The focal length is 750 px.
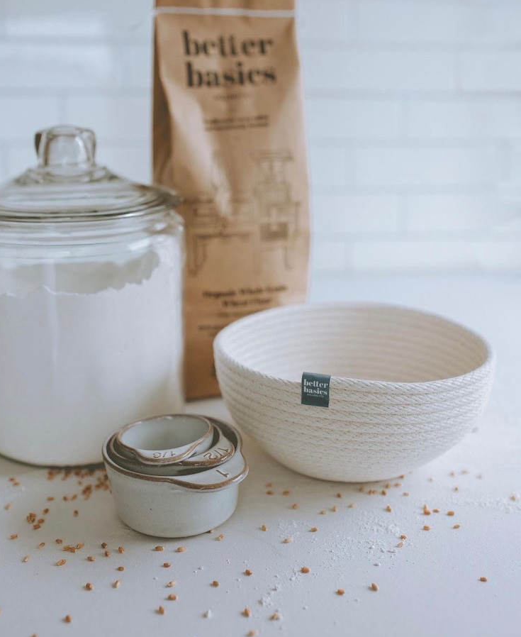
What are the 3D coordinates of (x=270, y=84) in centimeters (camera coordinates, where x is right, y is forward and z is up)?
(1, 92, 29)

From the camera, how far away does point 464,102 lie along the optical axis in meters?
1.41

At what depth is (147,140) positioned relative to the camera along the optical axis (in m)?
1.32

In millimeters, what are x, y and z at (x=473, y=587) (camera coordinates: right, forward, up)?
(170, 597, -214)

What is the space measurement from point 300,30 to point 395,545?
38.0 inches

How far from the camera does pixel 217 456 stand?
66 centimetres

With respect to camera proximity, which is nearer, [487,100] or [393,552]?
[393,552]

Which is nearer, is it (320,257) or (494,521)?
(494,521)

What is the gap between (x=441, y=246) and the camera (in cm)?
149

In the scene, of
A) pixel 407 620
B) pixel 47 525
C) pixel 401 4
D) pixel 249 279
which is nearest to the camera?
pixel 407 620

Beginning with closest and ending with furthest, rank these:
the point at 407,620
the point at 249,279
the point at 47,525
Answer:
1. the point at 407,620
2. the point at 47,525
3. the point at 249,279

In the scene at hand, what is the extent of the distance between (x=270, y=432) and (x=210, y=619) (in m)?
0.19

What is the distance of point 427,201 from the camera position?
57.4 inches

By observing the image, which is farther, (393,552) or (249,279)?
(249,279)

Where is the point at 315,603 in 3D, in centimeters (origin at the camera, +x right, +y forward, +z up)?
(4, 58, -22)

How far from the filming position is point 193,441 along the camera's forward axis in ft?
2.39

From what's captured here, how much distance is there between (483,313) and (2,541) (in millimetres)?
898

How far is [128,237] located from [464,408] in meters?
0.38

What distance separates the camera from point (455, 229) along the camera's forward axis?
58.5 inches

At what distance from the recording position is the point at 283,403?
68cm

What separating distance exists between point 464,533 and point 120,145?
0.92 metres

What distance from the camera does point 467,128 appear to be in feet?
4.69

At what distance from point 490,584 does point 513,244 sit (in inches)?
40.7
